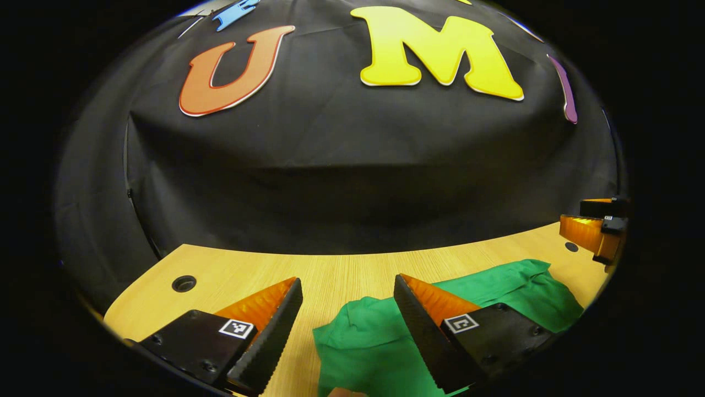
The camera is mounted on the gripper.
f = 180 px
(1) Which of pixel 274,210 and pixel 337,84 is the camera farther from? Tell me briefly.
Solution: My answer is pixel 274,210.
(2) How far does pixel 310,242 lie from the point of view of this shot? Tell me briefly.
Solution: It's about 341 mm away.
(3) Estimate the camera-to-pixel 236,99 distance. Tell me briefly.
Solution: Approximately 230 mm.
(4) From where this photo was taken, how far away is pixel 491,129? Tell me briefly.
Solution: About 226 mm from the camera.
